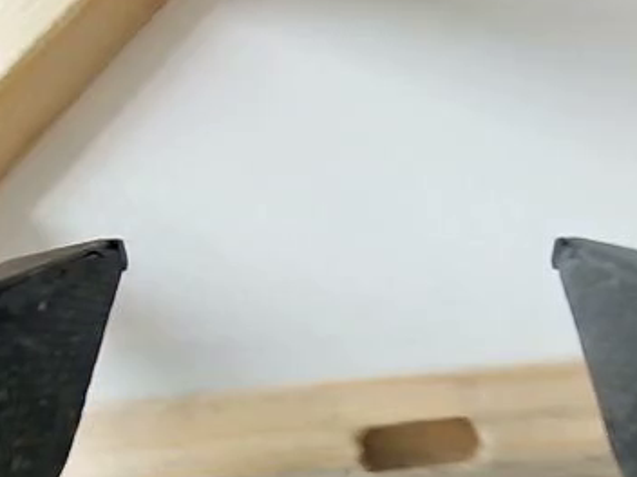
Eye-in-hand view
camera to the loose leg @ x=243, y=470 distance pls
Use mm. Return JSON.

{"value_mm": 133}

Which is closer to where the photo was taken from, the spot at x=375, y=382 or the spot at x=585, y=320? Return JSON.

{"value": "spot at x=585, y=320"}

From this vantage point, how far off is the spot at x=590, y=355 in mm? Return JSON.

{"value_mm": 87}

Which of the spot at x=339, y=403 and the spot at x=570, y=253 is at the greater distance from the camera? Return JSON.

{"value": "spot at x=339, y=403"}

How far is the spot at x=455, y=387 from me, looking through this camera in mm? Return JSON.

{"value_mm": 133}

